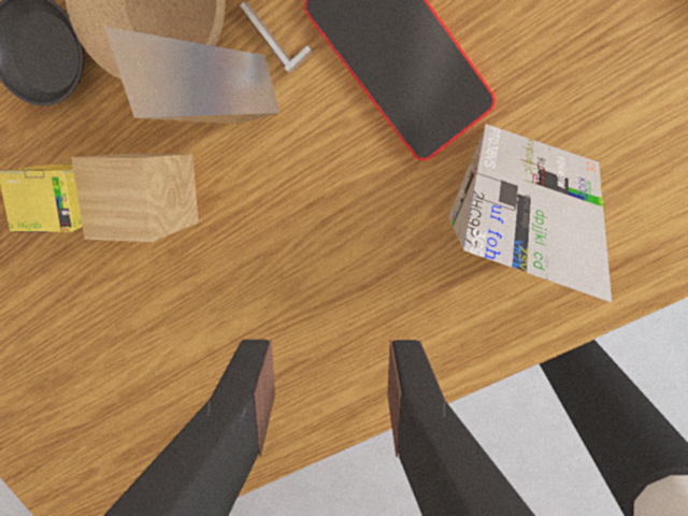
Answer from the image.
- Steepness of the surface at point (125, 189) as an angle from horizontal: 0°
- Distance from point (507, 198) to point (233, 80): 8.4 in
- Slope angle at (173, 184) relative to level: 90°
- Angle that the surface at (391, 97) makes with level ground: 0°
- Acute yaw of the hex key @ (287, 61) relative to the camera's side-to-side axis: 51°
